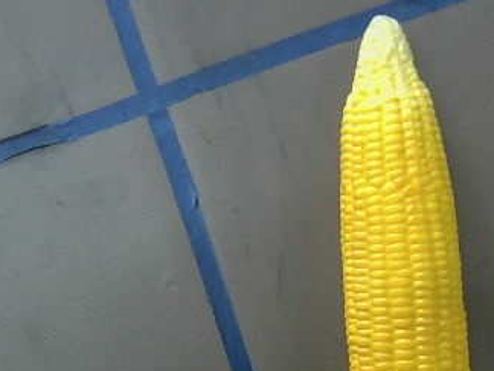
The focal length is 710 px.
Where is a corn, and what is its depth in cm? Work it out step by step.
Position in the image: (400, 235)
Endpoints: (342, 239), (457, 230)
Apparent span = √((457 - 342)² + (239 - 230)²) = 115 px
Physical span ≈ 4.6 cm
Depth = focal length × physical span / apparent span = 710 × 4.6 / 115 = 28.4 cm
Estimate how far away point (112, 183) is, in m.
0.331
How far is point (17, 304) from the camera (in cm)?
34.2
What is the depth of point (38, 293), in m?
0.341
